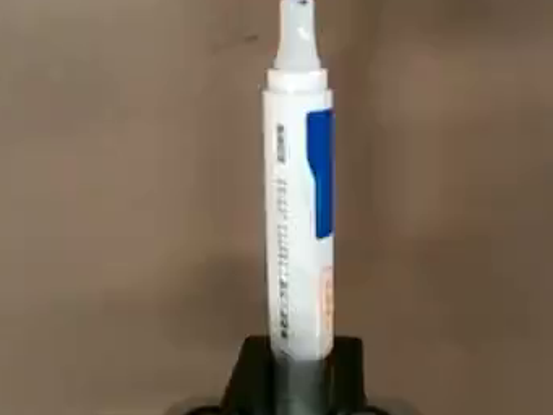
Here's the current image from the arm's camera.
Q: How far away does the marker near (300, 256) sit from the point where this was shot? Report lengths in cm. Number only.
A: 13.1
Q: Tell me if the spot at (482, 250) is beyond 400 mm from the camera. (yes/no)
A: no
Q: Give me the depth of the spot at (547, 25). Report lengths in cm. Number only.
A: 15.1
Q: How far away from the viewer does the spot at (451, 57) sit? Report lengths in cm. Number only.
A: 15.6
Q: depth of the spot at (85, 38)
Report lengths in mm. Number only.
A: 162
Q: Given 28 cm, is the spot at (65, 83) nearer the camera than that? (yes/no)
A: yes
